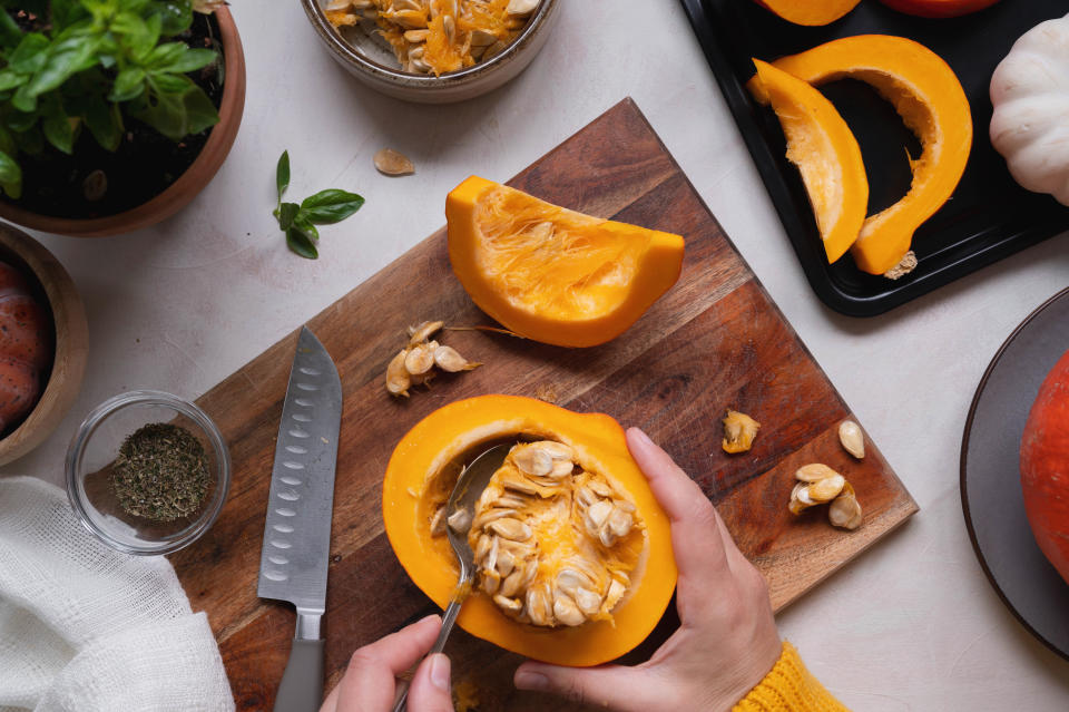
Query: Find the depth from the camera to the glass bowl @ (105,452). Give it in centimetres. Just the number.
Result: 59.7
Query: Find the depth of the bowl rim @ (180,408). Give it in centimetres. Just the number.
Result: 58.8
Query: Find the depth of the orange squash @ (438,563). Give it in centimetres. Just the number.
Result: 55.0
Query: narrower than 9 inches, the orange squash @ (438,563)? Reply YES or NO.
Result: YES
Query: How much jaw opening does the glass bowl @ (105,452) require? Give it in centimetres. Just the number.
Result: 9.1
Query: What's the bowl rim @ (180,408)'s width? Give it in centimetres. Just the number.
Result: 9.1
